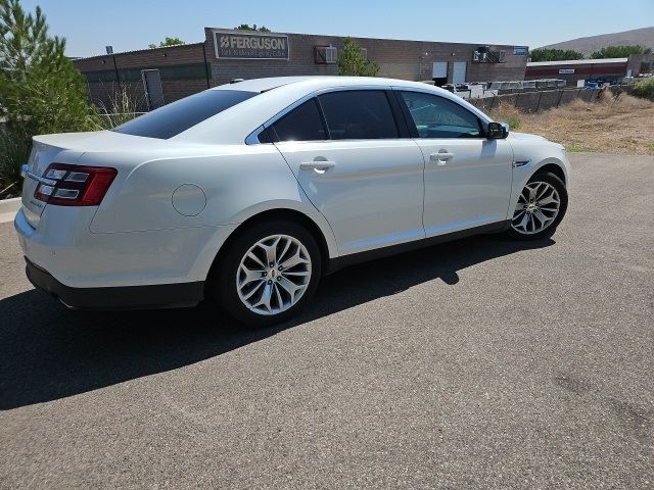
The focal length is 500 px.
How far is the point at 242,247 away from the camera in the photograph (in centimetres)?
316

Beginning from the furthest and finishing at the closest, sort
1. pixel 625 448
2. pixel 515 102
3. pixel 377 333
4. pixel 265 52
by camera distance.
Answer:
pixel 265 52
pixel 515 102
pixel 377 333
pixel 625 448

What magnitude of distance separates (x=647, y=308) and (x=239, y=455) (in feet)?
10.3

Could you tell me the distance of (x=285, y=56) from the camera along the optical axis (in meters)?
38.7

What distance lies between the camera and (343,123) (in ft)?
12.1

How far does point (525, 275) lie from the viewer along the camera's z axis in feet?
14.3

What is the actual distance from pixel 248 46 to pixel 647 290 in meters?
35.5

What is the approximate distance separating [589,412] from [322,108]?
99.8 inches

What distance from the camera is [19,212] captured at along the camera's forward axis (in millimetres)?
3328

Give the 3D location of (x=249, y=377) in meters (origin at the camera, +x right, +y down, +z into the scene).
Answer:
(-0.45, 0.76, 2.88)

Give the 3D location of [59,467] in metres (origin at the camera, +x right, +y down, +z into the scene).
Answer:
(-1.19, 0.99, 2.21)

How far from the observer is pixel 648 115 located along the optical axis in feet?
82.3

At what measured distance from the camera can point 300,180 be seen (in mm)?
3336

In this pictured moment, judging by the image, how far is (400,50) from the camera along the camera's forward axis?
165ft

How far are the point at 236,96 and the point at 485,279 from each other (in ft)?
8.27

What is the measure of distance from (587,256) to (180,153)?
3.91m

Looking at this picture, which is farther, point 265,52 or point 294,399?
point 265,52

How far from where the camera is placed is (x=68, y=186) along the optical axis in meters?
2.78

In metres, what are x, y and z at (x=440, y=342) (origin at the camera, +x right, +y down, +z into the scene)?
(0.74, 0.63, 3.23)

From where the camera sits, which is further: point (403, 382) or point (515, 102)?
point (515, 102)

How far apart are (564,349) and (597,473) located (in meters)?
1.09

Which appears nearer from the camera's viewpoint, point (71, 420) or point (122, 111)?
point (71, 420)

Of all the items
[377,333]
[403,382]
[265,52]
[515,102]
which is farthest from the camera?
[265,52]
